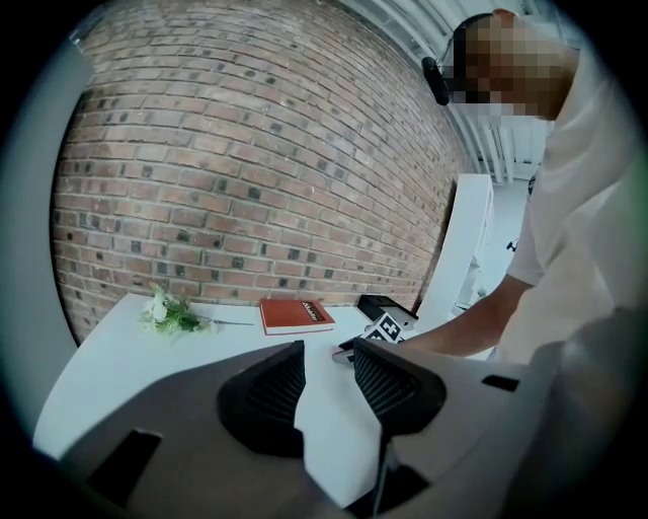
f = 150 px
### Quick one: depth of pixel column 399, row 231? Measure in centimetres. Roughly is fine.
83 centimetres

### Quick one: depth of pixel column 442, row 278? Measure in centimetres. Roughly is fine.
101 centimetres

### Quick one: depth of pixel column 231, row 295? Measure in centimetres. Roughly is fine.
50 centimetres

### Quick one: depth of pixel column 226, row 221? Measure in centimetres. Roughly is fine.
43 centimetres

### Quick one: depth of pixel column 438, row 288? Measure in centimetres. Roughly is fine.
103 centimetres

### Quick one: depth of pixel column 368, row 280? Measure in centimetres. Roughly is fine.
82 centimetres

